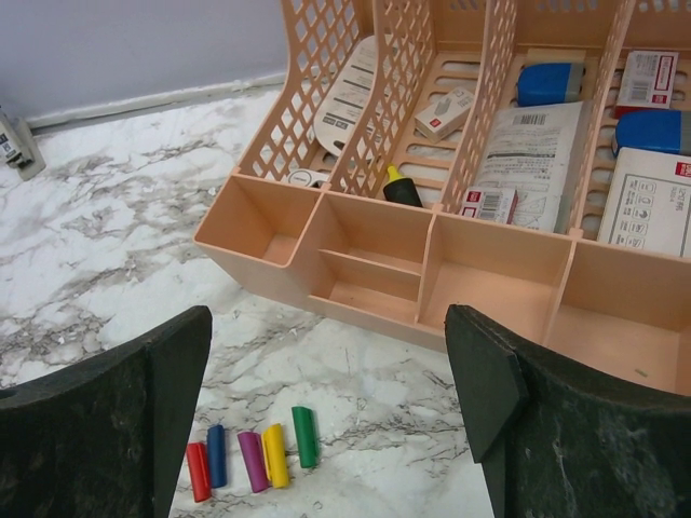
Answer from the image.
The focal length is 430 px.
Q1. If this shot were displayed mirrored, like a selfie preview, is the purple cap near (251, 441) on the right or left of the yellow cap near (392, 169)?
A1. right

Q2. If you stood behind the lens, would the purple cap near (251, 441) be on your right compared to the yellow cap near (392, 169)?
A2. no

